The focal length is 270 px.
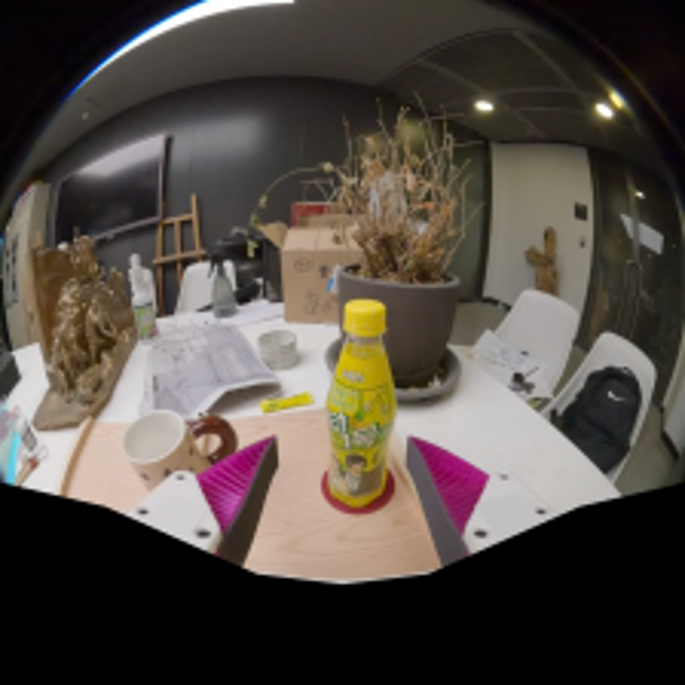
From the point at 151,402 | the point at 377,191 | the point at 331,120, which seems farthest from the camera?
the point at 331,120

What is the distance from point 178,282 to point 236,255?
2.016 feet

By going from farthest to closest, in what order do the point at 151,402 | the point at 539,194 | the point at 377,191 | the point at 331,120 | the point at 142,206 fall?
1. the point at 539,194
2. the point at 331,120
3. the point at 142,206
4. the point at 377,191
5. the point at 151,402

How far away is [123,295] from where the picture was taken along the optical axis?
2.127 feet

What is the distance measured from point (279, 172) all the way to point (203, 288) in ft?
4.152

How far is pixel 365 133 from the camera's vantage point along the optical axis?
2.014 m

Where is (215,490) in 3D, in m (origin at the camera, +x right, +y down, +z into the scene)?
(-0.055, 0.064, 0.092)

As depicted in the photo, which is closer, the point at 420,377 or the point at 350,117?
the point at 420,377

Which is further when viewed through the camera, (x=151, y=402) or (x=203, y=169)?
(x=203, y=169)

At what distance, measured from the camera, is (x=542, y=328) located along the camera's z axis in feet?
3.377

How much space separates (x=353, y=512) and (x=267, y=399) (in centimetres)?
26.0

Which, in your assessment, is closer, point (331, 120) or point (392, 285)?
point (392, 285)

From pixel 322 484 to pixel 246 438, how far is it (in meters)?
0.140

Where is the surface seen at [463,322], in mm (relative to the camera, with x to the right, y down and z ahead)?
(1421, -224, 2939)

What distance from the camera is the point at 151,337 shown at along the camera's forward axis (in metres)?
0.630

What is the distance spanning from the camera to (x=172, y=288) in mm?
2030

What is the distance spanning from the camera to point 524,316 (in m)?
1.120

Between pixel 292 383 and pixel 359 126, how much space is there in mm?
2636

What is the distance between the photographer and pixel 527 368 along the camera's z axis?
1005mm

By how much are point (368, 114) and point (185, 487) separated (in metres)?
2.993

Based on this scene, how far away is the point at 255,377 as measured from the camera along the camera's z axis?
0.464 metres

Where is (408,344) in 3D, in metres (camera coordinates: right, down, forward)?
(0.103, 0.004, 0.416)

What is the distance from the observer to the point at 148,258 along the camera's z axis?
1821 mm
